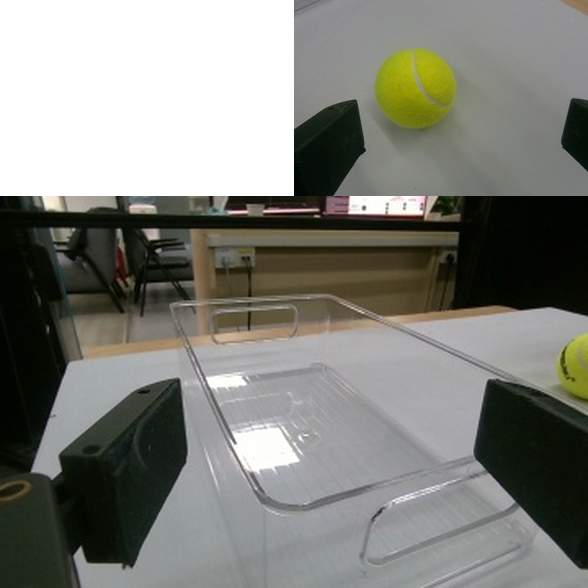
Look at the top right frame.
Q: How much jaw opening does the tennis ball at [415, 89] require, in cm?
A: Around 6.3 centimetres.
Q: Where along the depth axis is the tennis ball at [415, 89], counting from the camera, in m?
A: Around 0.143 metres.
